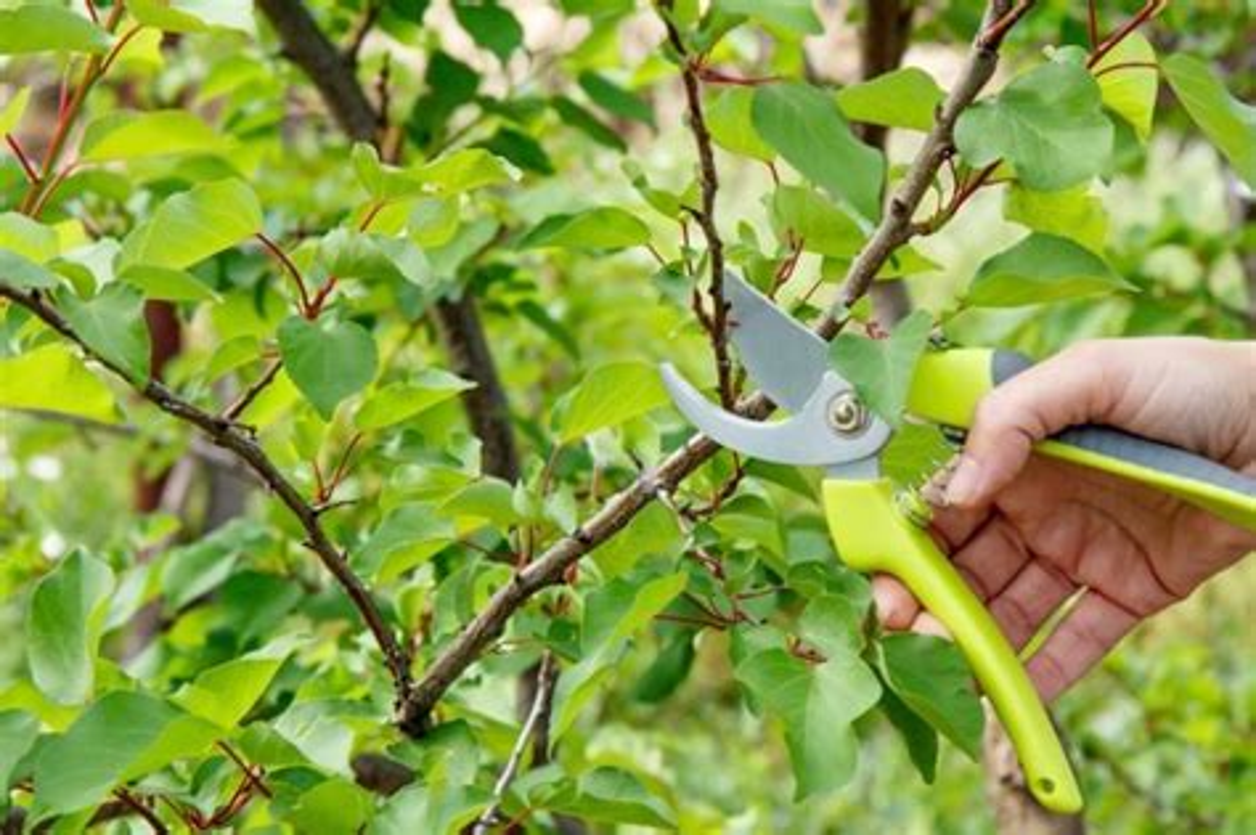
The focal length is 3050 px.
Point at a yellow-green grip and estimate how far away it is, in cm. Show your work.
Position in the image: (965, 621)
Edges: (843, 481), (1079, 807)
Span in the image = √((1079 − 843)² + (807 − 481)²) = 402 px
Physical span ≈ 12.6 cm
Depth = focal length × physical span ÷ span in the image = 3050 × 12.6 ÷ 402 = 95.6 cm
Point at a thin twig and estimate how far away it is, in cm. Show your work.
Position in the image: (708, 213)
Edges: (669, 17), (730, 406)
Span in the image = √((730 − 669)² + (406 − 17)²) = 394 px
Physical span ≈ 12.0 cm
Depth = focal length × physical span ÷ span in the image = 3050 × 12.0 ÷ 394 = 92.9 cm
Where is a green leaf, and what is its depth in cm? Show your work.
Position in the image: (1042, 274)
Edges: (968, 287), (1111, 269)
Span in the image = √((1111 − 968)² + (287 − 269)²) = 144 px
Physical span ≈ 4.3 cm
Depth = focal length × physical span ÷ span in the image = 3050 × 4.3 ÷ 144 = 91.1 cm
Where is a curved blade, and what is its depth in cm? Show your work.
Position in the image: (777, 436)
Edges: (677, 406), (878, 449)
Span in the image = √((878 − 677)² + (449 − 406)²) = 206 px
Physical span ≈ 6.3 cm
Depth = focal length × physical span ÷ span in the image = 3050 × 6.3 ÷ 206 = 93.3 cm
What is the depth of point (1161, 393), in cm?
96.5
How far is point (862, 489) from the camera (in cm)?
95.5
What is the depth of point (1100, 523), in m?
1.077
